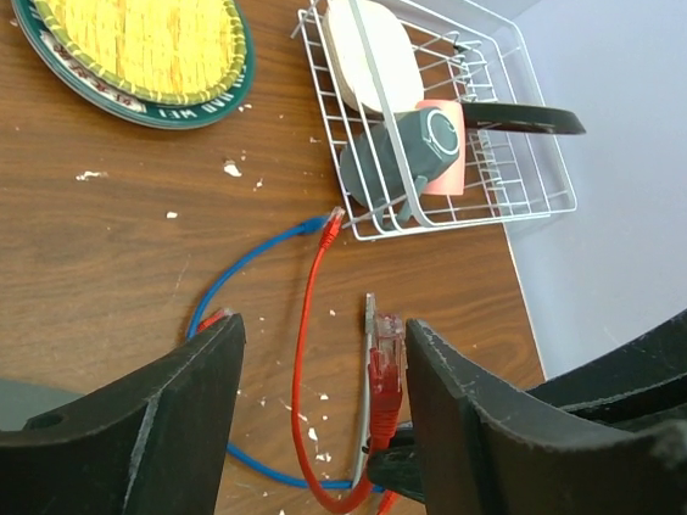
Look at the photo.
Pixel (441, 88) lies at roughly 0.72 m from the camera.
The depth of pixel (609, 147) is 0.68 m.
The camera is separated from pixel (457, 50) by 0.77 m.
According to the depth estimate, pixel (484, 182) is 0.73 m from the camera.
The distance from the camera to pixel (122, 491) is 0.07 m.
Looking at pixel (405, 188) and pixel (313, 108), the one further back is pixel (313, 108).
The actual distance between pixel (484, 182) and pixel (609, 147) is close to 0.18 m.
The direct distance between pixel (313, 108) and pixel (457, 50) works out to 0.36 m.
